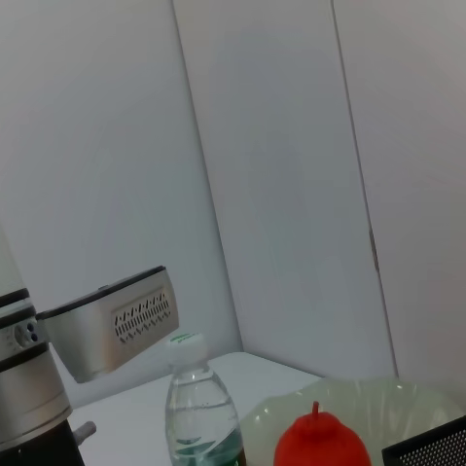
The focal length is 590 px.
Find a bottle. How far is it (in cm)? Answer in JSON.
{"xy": [198, 413], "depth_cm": 46.0}
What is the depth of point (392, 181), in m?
0.619
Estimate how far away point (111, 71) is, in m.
0.922
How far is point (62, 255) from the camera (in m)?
0.895
